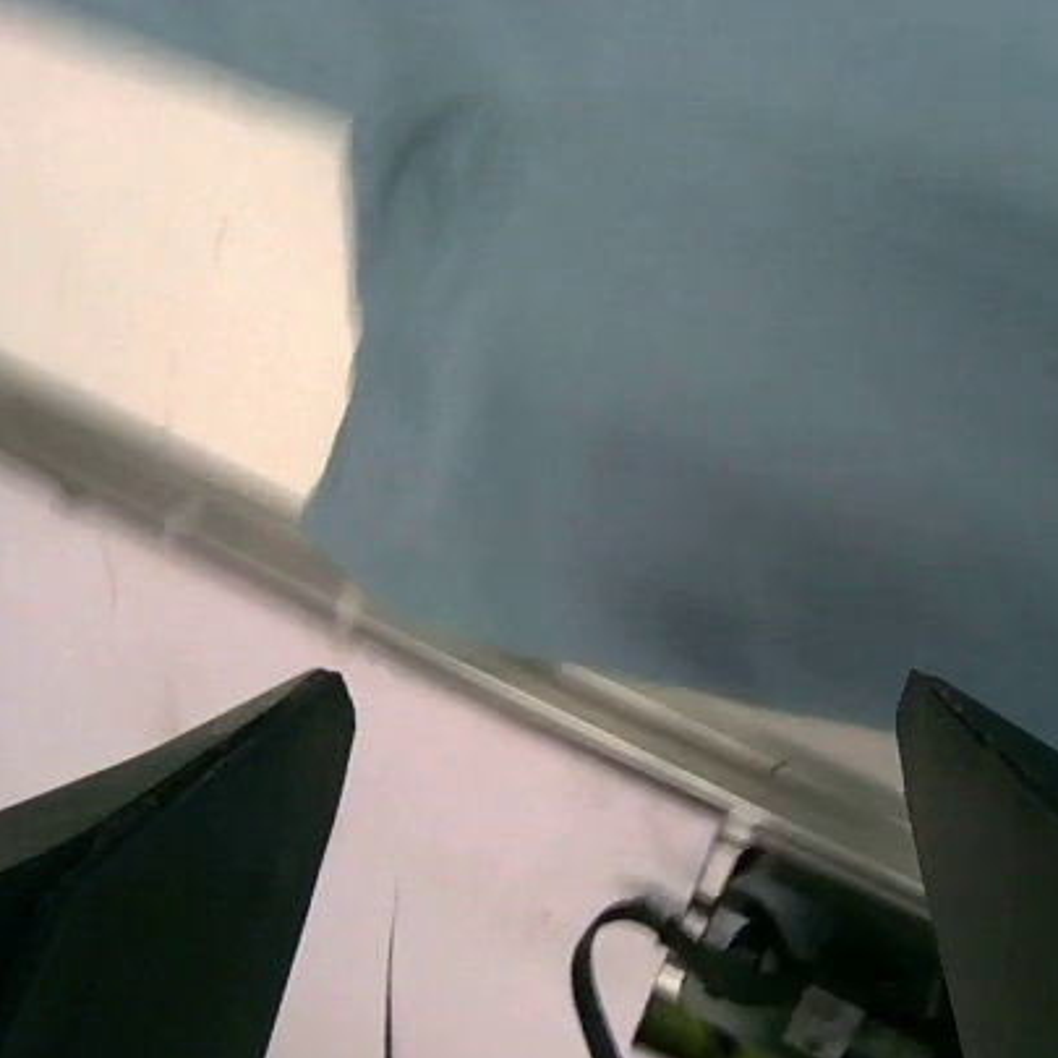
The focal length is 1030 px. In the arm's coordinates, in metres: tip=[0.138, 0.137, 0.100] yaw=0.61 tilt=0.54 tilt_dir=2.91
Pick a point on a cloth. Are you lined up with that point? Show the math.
Cloth: pixel (988, 312)
Going straight down, the gripper lands at: (791, 472)
Offset right in the image: about 0.036 m
Offset up in the image: about 0.039 m
Image right, in the arm's axes = (cos(yaw), sin(yaw)) = (cos(0.61), sin(0.61)) = (0.820, 0.573)
Image up, in the arm's axes = (-sin(yaw), cos(yaw)) = (-0.573, 0.820)
Move = offset right * image right + offset up * image up = 0.036 * (0.820, 0.573) + 0.039 * (-0.573, 0.820) = (0.007, 0.053) m
New position = tip + move = (0.138, 0.137) + (0.007, 0.053) = (0.145, 0.190) m
Distance to move = sqrt(0.007^2 + 0.053^2) = 0.053 m
Lined up (within 0.02 m)? 0.053 >= 0.02, so no
